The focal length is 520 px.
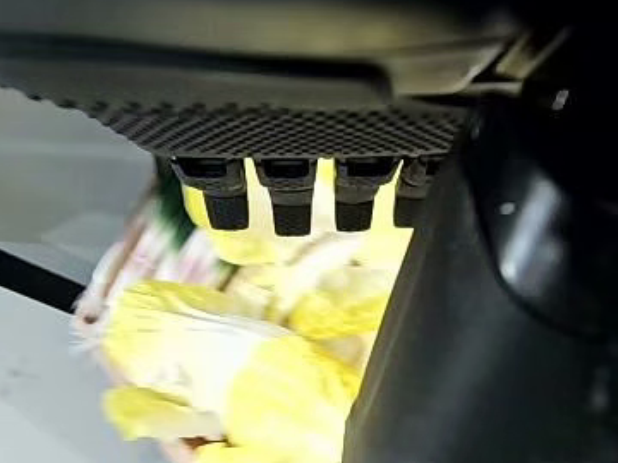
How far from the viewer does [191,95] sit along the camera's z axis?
0.07 metres

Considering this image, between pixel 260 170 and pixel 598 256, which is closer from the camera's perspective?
pixel 598 256

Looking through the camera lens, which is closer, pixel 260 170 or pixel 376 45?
pixel 376 45

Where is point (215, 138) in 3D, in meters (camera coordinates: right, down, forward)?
(-0.016, -0.015, 0.090)

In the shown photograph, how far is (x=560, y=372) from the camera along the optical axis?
0.179ft

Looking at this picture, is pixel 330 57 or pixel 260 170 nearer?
pixel 330 57

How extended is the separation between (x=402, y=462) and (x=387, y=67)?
0.161 feet

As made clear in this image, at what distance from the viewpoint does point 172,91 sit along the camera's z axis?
67 millimetres

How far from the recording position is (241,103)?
0.07 m

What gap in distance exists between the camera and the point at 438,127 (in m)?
0.08

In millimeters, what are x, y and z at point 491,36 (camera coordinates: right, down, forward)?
(18, -19, 54)

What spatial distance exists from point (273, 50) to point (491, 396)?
45 millimetres

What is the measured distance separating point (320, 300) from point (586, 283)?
0.34 metres

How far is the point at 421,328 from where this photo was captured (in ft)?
0.21

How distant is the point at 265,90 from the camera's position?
6.6 centimetres

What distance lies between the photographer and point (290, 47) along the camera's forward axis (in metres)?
0.06

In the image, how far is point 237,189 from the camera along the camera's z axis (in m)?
0.15

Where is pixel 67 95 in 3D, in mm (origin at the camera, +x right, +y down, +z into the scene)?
(-30, -17, 68)

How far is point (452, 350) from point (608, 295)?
17mm

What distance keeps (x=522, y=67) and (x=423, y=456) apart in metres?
0.05

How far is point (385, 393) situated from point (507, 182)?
0.03 metres
